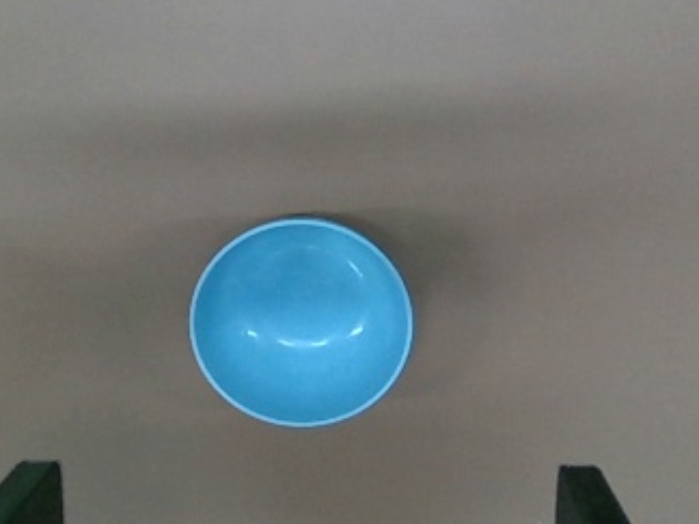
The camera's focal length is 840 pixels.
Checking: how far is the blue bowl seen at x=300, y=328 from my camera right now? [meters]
about 0.556 meters

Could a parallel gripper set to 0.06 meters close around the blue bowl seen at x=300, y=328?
no

